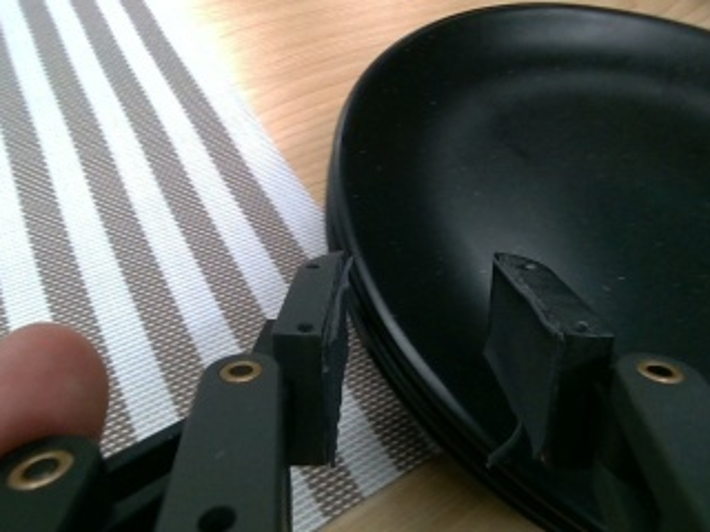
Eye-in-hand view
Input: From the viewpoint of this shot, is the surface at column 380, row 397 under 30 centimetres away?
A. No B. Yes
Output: B
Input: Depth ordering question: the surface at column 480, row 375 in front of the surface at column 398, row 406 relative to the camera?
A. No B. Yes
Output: B
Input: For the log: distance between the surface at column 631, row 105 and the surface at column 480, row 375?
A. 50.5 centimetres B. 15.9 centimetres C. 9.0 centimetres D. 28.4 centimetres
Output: B
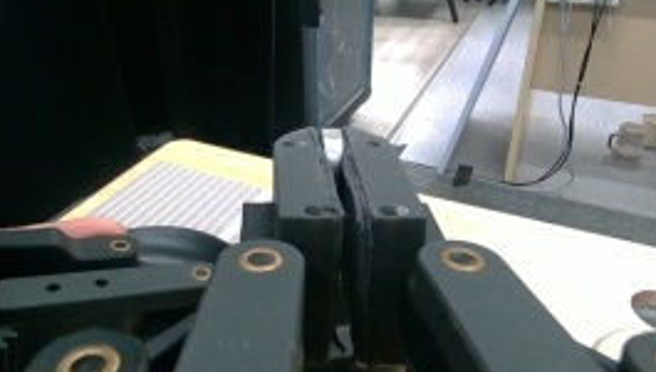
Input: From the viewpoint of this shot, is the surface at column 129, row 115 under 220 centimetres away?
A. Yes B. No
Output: A
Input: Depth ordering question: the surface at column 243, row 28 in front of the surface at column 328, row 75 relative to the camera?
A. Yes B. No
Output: A
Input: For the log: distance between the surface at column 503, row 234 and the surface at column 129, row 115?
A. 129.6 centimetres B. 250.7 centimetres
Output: A
